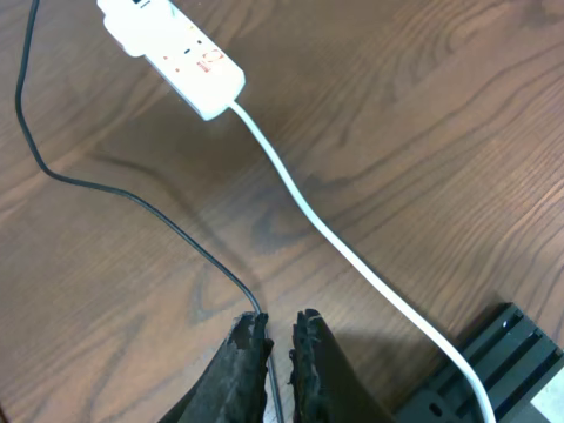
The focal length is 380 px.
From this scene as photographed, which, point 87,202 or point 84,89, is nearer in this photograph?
point 87,202

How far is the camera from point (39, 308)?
0.368m

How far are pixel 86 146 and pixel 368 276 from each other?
1.076 ft

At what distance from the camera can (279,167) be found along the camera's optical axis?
379 mm

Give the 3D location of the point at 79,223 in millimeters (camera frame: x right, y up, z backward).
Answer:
(-210, -13, -389)

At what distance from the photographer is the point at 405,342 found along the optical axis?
0.339 m

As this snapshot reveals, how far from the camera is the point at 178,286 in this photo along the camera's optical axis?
36.6cm

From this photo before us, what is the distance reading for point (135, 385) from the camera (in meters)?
0.344

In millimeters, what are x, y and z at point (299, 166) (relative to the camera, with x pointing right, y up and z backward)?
(17, 46, -390)

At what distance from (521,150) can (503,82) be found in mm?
78

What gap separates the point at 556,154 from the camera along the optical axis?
0.376m

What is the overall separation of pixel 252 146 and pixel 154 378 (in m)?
0.243

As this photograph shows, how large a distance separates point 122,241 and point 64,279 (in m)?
0.068

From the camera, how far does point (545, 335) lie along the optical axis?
317 mm

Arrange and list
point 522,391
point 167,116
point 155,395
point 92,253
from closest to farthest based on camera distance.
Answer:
point 522,391
point 155,395
point 92,253
point 167,116

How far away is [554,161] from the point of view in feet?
1.229

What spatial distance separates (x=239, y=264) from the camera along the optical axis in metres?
0.367

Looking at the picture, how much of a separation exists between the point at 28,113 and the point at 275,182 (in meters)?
0.300

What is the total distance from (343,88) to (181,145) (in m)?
0.184

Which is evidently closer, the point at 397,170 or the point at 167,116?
the point at 397,170

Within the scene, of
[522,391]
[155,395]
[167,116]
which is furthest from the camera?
[167,116]

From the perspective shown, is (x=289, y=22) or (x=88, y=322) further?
(x=289, y=22)

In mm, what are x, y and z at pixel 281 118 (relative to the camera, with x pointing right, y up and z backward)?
(-1, 99, -406)
